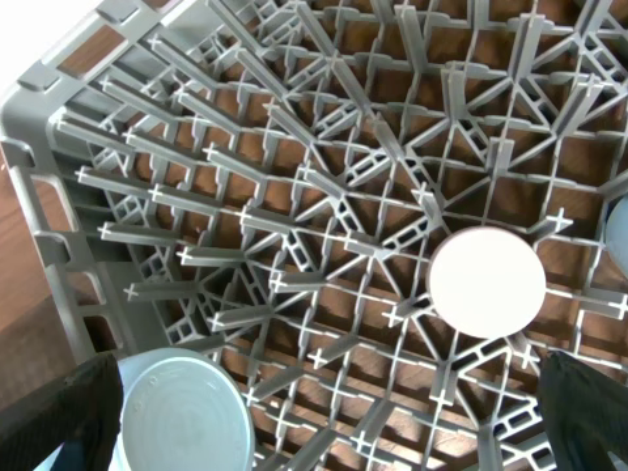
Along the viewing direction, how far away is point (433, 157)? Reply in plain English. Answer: Seen from the camera, point (433, 157) lies at a depth of 0.314 m.
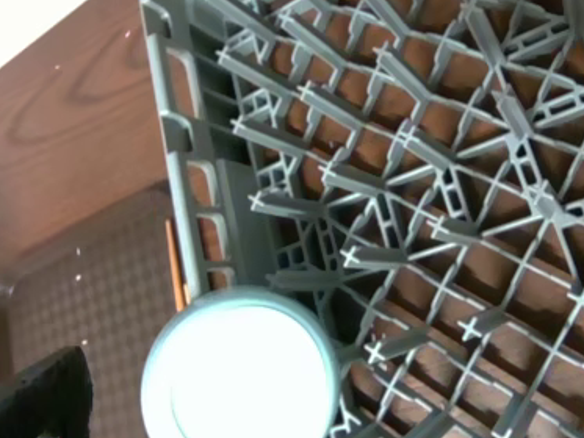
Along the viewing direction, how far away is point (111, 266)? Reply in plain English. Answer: Seen from the camera, point (111, 266) lies at a depth of 0.516 m.
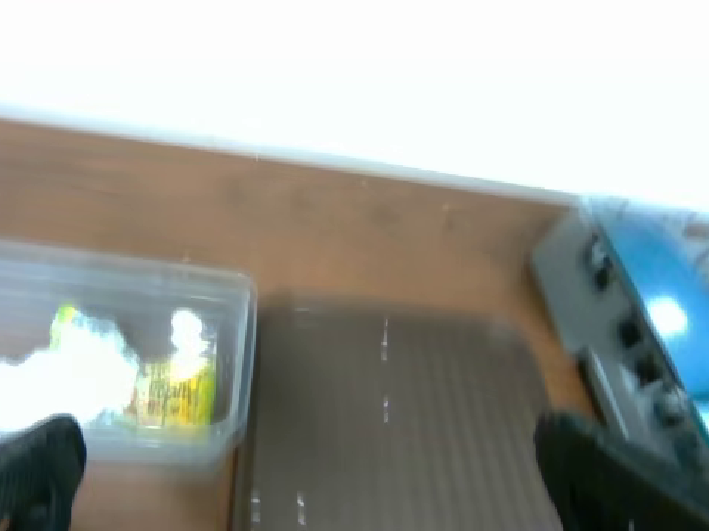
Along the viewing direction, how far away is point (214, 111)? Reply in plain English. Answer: Seen from the camera, point (214, 111) lies at a depth of 0.620 m.
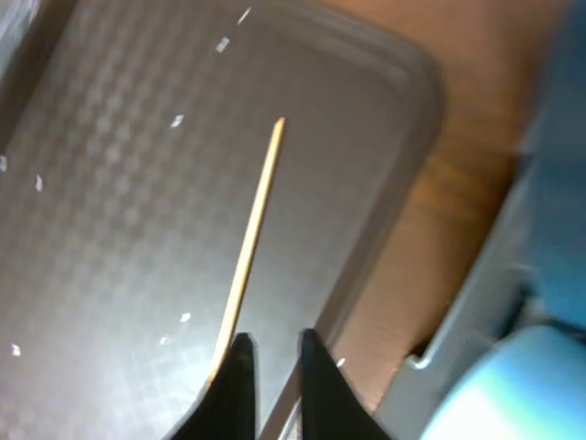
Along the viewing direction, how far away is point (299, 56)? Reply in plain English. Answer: Seen from the camera, point (299, 56) lies at a depth of 0.279 m.
